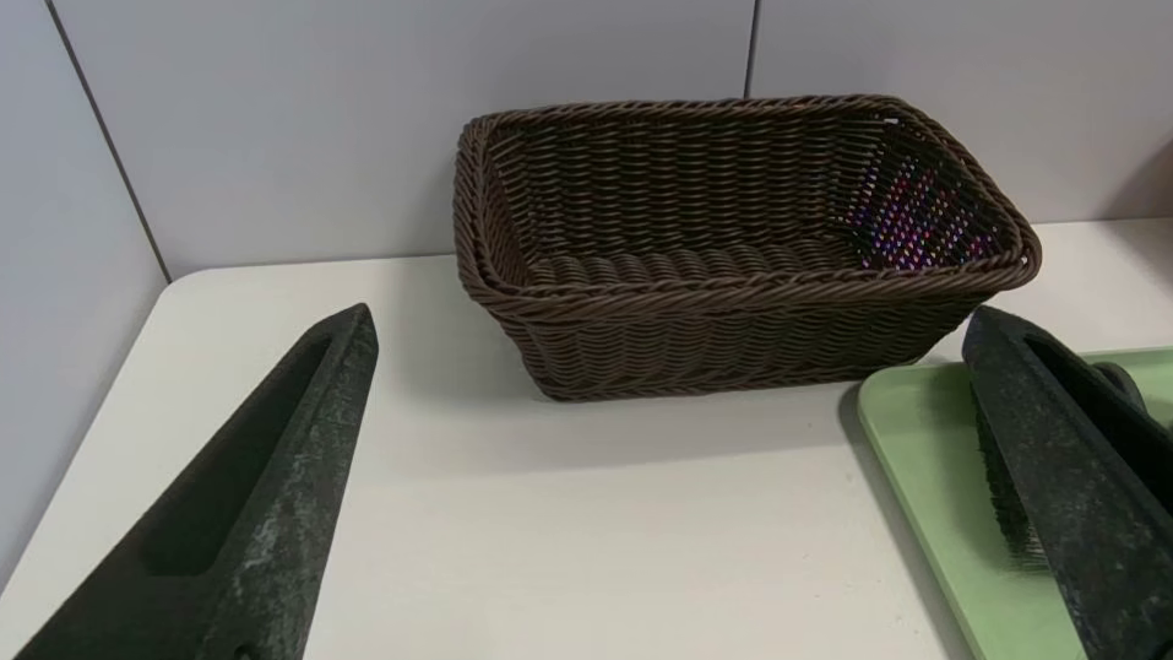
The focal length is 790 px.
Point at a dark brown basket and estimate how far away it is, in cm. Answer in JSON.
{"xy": [723, 245], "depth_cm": 55.6}
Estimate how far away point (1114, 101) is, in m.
0.54
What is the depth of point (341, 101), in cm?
48.7
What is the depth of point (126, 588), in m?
0.07
